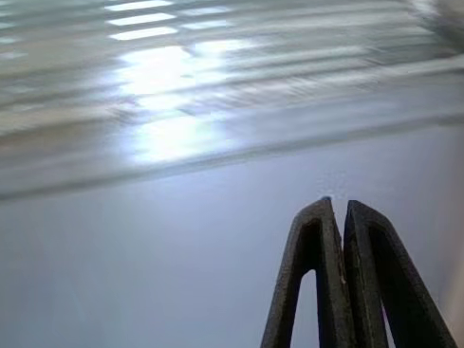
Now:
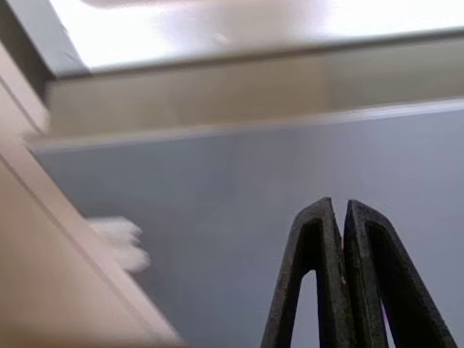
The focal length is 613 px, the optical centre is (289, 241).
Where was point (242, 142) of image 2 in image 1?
[21, 163]
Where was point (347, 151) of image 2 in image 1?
[117, 169]
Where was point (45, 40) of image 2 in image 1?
out of view
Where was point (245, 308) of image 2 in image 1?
out of view
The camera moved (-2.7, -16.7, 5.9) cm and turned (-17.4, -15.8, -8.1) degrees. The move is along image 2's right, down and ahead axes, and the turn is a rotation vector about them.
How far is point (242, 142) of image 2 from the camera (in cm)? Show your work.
Same point in image 1: (21, 163)
Lens distortion: small
Corrected for the turn = (21, 163) rotated by (17.4, 15.8, 8.1) degrees = (217, -54)
Shift in y = -54 - 142 = -196 px
Pixels from centre = -54 - 241 = -295 px
Depth = (focal length × move down - pixels from centre × move ahead) / shift = (613 × (-16.7) - (-295) × 5.9) / (-196) = (-10237.1 - (-1740.5)) / (-196) = -8496.6 / (-196) = 43.4 cm
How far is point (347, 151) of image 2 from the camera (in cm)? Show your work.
Same point in image 1: (117, 169)
Lens distortion: small
Corrected for the turn = (117, 169) rotated by (17.4, 15.8, 8.1) degrees = (310, -41)
Shift in y = -41 - 151 = -192 px
Pixels from centre = -41 - 241 = -282 px
Depth = (focal length × move down - pixels from centre × move ahead) / shift = (613 × (-16.7) - (-282) × 5.9) / (-192) = (-10237.1 - (-1663.8)) / (-192) = -8573.3 / (-192) = 44.7 cm
